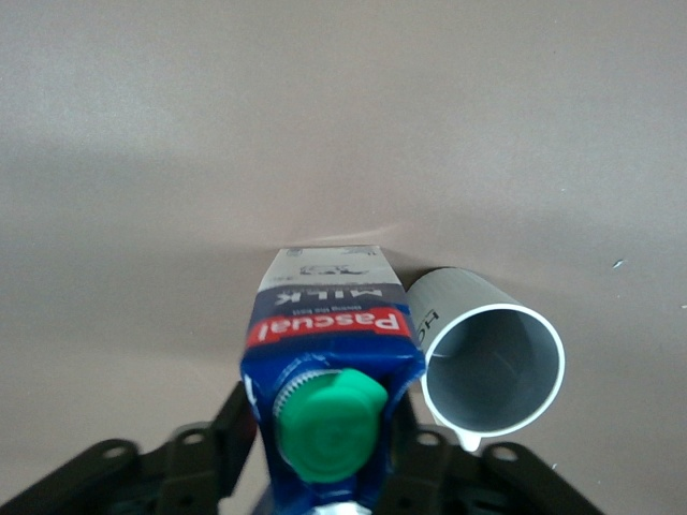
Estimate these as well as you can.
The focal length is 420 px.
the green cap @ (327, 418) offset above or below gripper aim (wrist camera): up 17 millimetres
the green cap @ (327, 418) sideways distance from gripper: right 5 millimetres
